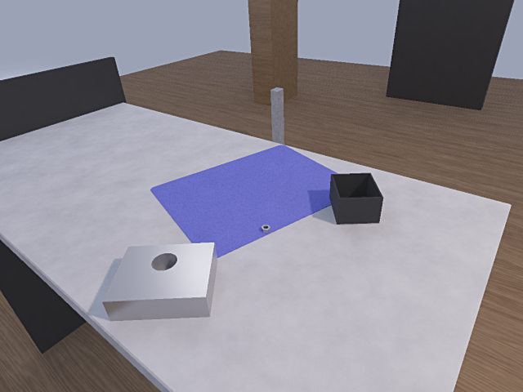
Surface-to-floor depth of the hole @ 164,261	1.0 inches
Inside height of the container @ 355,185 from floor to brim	1.8 inches
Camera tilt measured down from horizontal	32 deg
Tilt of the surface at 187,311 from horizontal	90 deg
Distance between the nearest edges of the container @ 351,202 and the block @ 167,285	8.0 inches
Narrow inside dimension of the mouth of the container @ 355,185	2.5 inches
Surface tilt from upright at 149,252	90 deg
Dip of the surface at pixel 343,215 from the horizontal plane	90 deg
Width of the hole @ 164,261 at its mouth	1.4 inches
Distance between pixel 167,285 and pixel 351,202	11.9 inches
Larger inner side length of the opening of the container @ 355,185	3.0 inches
